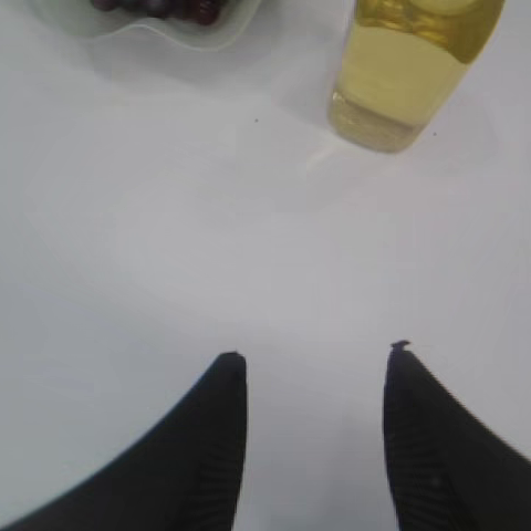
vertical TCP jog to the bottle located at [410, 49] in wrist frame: Up 6.8 centimeters
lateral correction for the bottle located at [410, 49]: Right
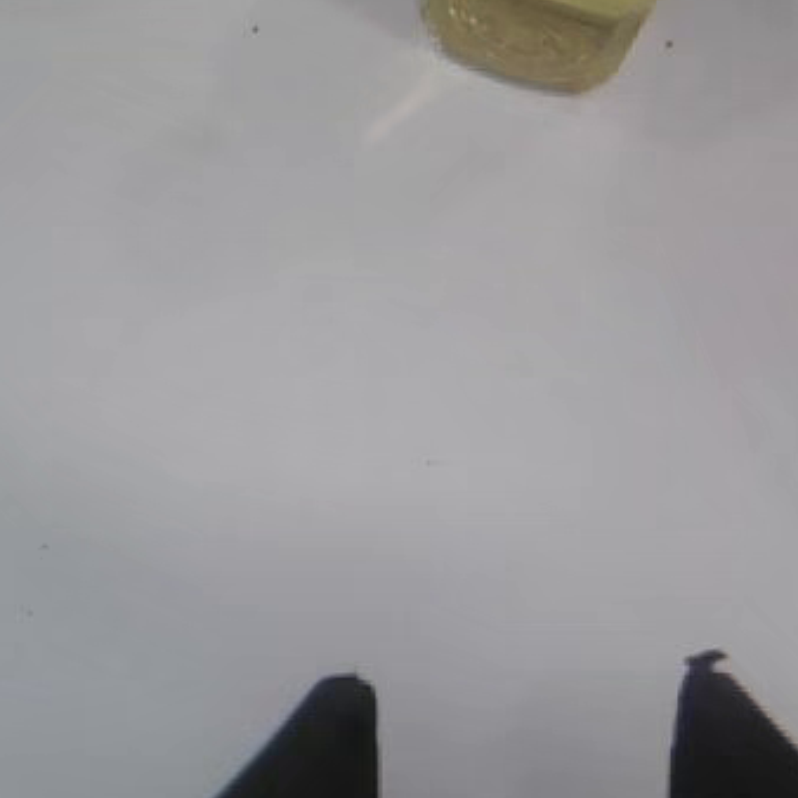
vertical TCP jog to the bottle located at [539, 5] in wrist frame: Up 7.3 centimeters
